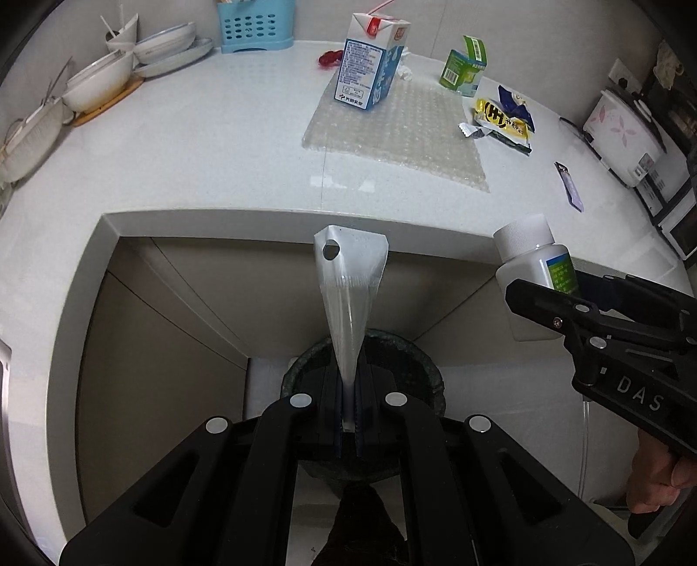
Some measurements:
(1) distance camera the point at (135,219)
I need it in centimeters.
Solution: 17.5 cm from the camera.
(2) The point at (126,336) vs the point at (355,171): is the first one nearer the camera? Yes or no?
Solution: no
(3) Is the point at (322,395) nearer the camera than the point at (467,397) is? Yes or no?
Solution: yes
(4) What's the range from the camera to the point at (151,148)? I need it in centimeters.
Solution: That's 20.2 cm.
